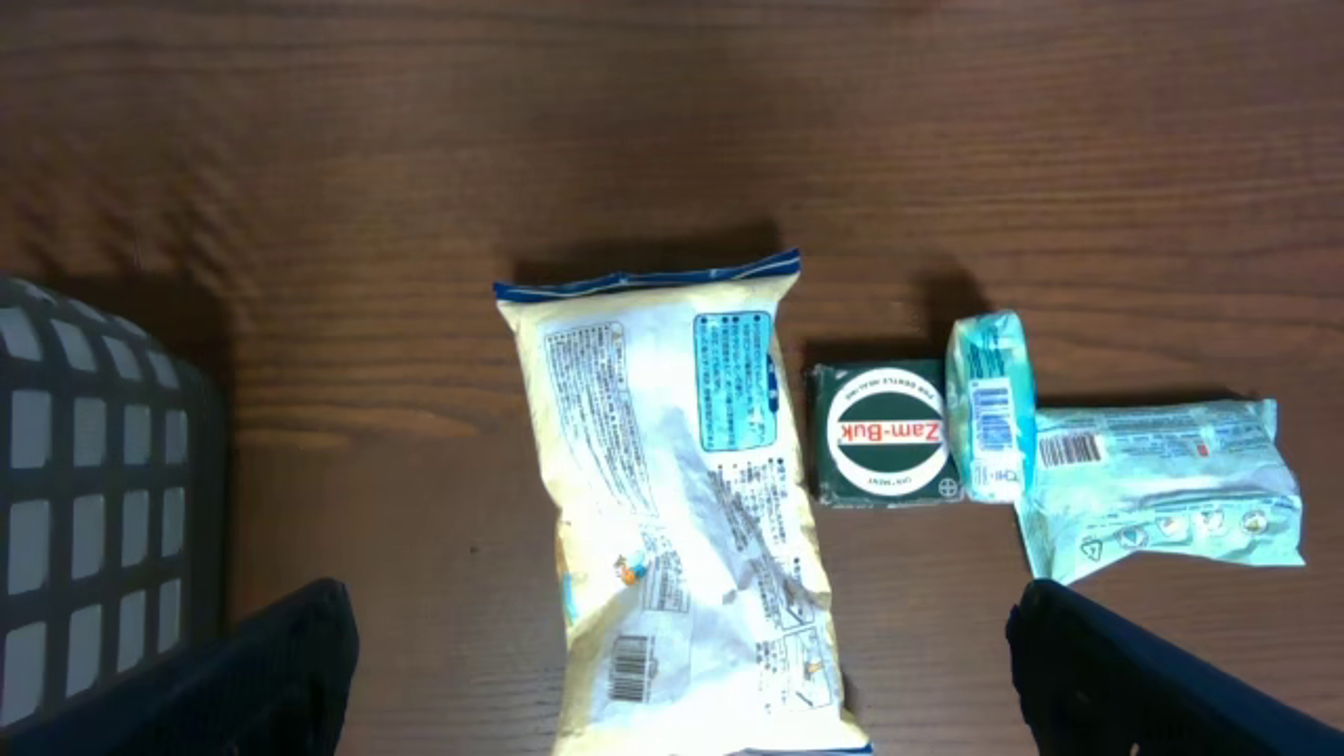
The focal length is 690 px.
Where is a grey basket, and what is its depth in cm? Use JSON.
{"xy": [114, 429], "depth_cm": 23.5}
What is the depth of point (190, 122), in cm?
34.1
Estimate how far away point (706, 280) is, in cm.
29.7
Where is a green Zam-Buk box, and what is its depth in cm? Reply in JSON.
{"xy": [885, 460], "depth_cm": 29.6}
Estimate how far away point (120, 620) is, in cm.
23.4
